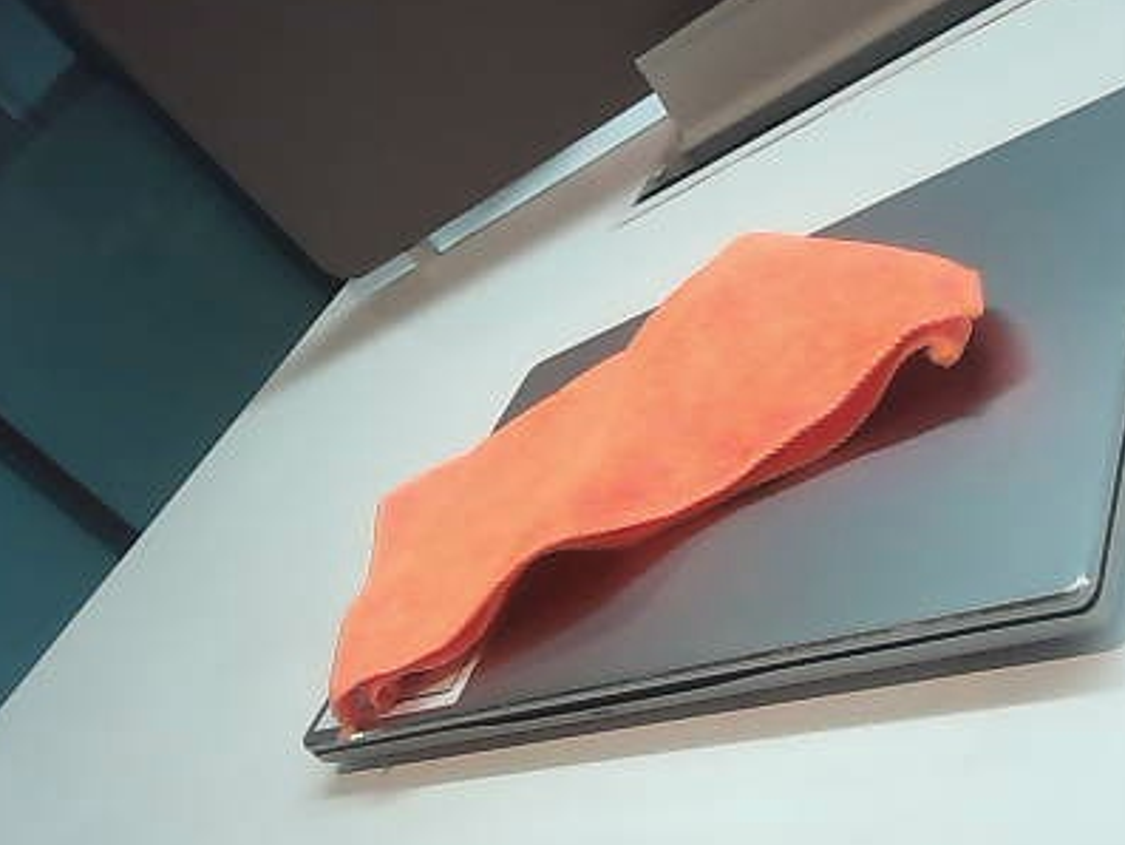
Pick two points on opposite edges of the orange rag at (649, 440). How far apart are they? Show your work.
Actual size ≈ 25.2 cm
Edges: (335, 665), (912, 253)
Size in pixels = √((912 - 335)² + (665 - 253)²) = 709 px
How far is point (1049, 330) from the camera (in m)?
0.358
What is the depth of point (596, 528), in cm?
41.4
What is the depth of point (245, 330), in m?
3.195
